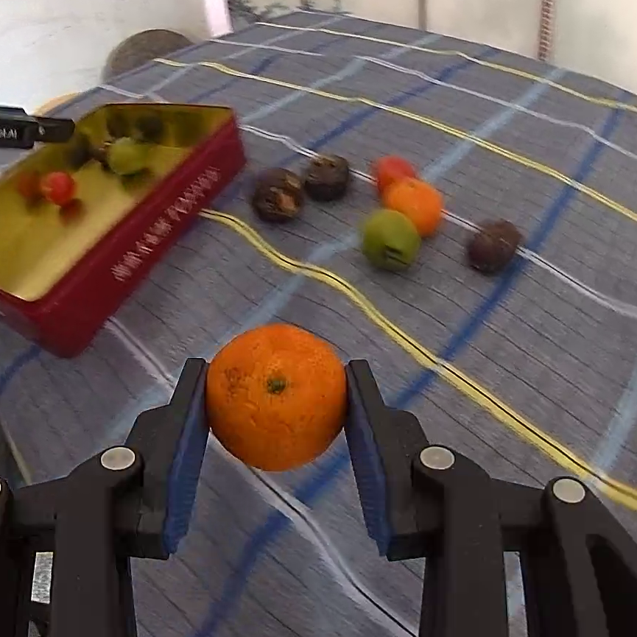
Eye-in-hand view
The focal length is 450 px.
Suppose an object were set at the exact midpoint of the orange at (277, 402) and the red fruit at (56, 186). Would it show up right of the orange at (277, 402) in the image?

no

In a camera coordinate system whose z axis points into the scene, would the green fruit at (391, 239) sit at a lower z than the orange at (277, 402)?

no

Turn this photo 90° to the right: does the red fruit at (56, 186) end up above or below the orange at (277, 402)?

above

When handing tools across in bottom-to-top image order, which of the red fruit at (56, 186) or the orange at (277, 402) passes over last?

the red fruit

